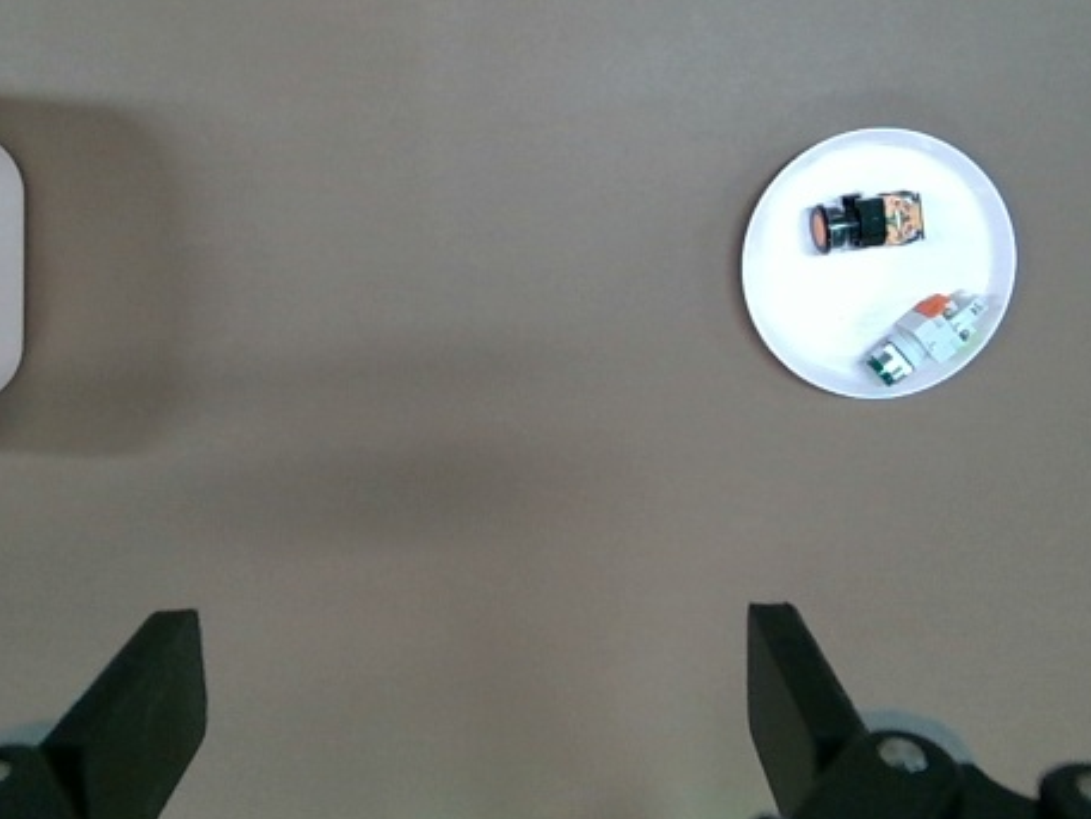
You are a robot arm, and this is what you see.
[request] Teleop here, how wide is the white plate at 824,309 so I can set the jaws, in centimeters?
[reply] Close to 18.6 centimeters.
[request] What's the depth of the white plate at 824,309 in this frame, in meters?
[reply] Approximately 0.644 meters.
